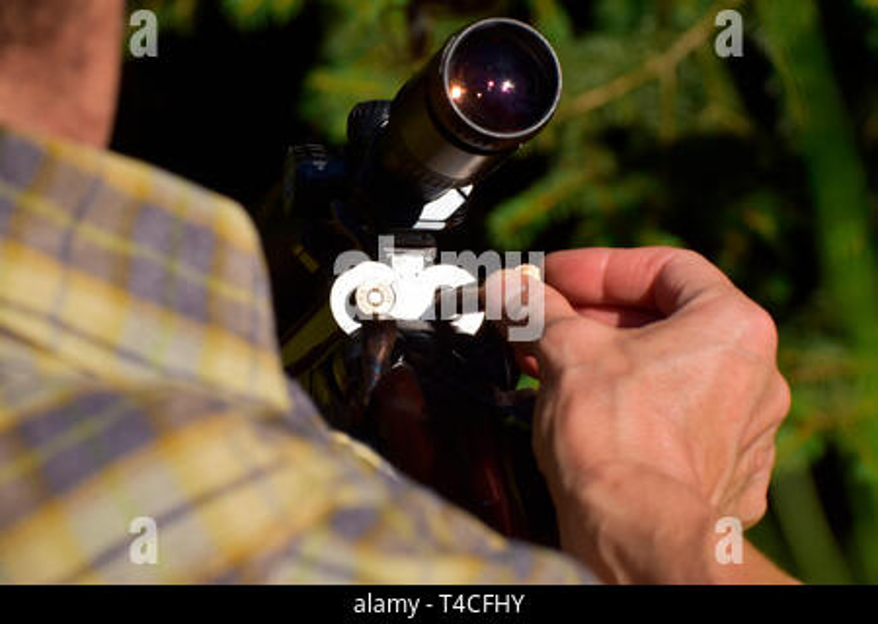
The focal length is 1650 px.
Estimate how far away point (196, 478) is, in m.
0.412
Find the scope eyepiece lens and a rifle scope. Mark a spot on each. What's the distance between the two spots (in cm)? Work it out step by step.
Scope eyepiece lens: at (502, 78), depth ≈ 58.7 cm
Rifle scope: at (465, 110), depth ≈ 58.0 cm
Gap in the image plane ≈ 1.8 cm
Depth gap = 58.7 - 58.0 = 0.7 cm
Straight-line distance = √(gap in the image plane² + depth gap²) = √(1.8² + 0.7²) = 1.9 cm
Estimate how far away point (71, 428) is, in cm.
40.6
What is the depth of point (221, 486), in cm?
41.4
